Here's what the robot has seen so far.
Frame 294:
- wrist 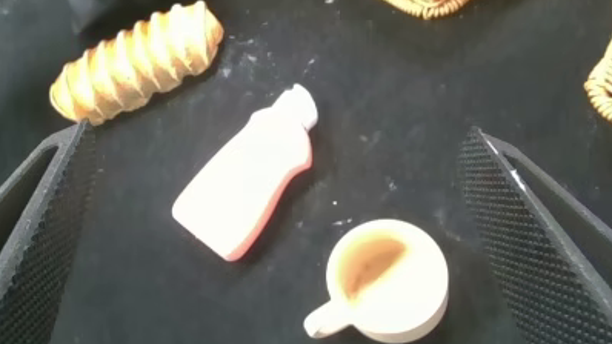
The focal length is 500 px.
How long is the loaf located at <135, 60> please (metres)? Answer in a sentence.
It's 0.144m long.
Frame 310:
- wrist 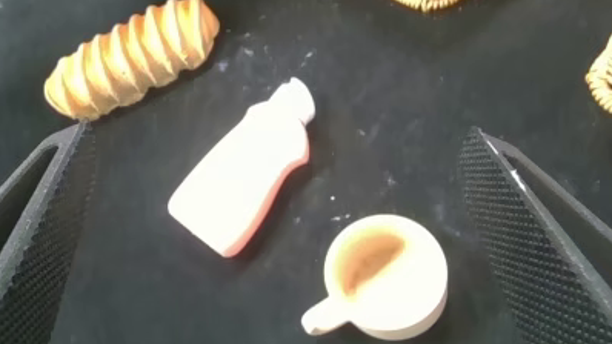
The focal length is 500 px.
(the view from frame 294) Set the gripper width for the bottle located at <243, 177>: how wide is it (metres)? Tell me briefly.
Approximately 0.048m.
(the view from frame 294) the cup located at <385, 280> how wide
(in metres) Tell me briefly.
roughly 0.057m
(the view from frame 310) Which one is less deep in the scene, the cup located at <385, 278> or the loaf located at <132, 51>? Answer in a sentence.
The nearer one is the cup.
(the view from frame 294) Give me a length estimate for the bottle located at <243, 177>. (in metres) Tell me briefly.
around 0.111m
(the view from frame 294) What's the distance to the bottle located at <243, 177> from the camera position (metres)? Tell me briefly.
Around 0.303m.
